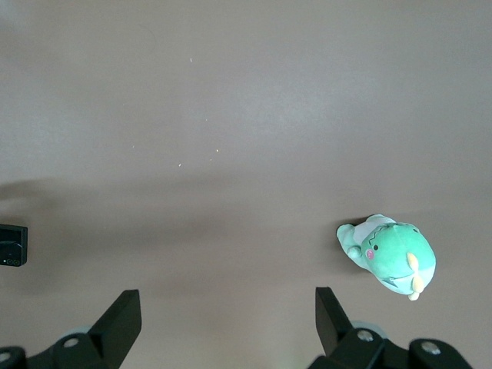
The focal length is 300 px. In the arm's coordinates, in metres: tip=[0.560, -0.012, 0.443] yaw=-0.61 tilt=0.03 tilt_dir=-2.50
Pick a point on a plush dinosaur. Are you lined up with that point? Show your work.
Plush dinosaur: pixel (388, 247)
Where the gripper would land: (242, 184)
Error right in the image ≈ 0.221 m
Error up in the image ≈ -0.076 m
Image right, in the arm's axes = (cos(yaw), sin(yaw)) = (cos(-0.61), sin(-0.61)) = (0.820, -0.573)
Image up, in the arm's axes = (-sin(yaw), cos(yaw)) = (0.573, 0.820)
Move = error right · image right + error up · image up = 0.221 · (0.820, -0.573) + (-0.076) · (0.573, 0.820) = (0.138, -0.189) m
Target = tip + move = (0.560, -0.012) + (0.138, -0.189) = (0.698, -0.201) m
Distance to move = √(0.138² + (-0.189)²) = 0.234 m
Lined up (within 0.02 m)? 0.234 ≥ 0.02, so no
